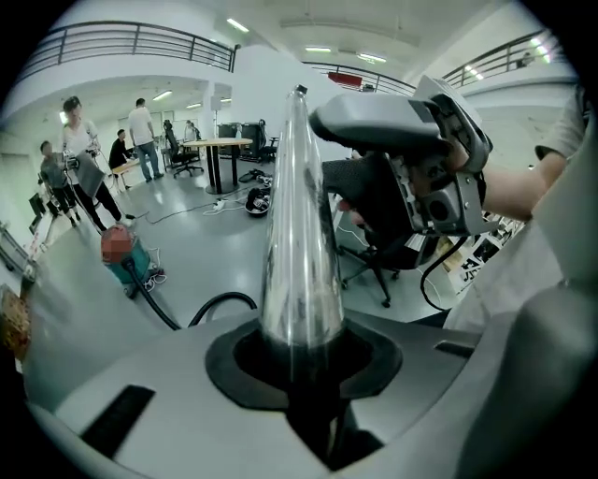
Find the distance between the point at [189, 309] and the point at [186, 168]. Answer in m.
roughly 3.12 metres
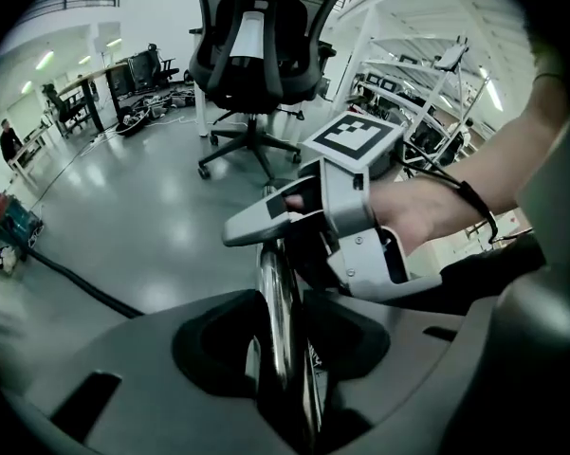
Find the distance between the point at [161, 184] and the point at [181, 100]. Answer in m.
roughly 1.59 metres
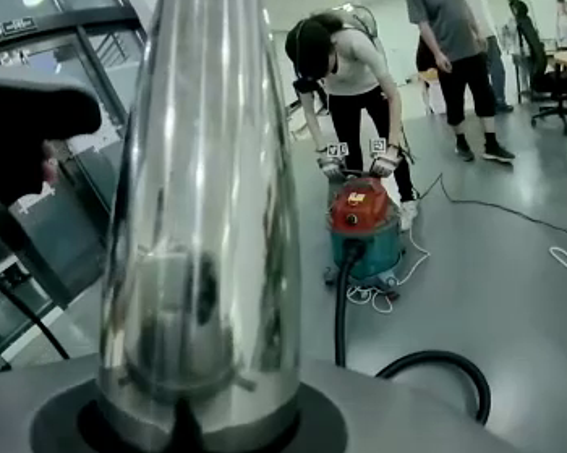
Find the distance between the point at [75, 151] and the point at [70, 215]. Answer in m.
roughly 0.67 metres
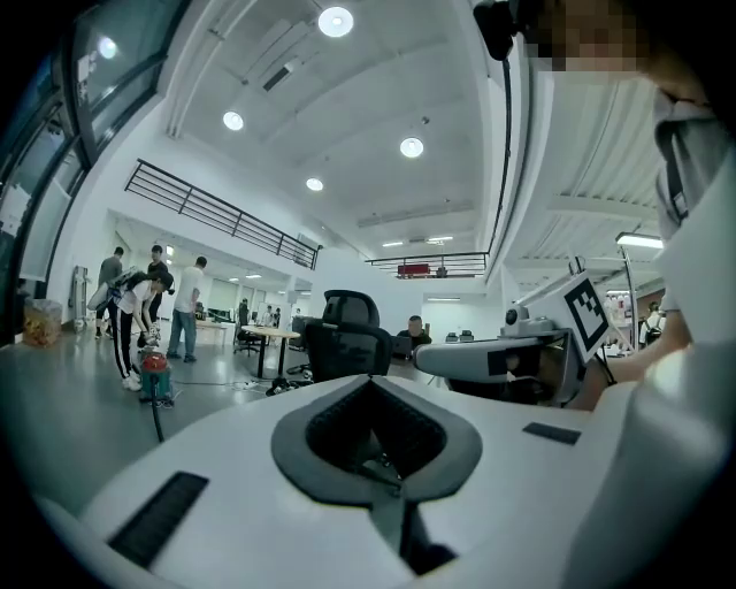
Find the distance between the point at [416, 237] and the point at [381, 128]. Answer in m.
roughly 6.18 metres
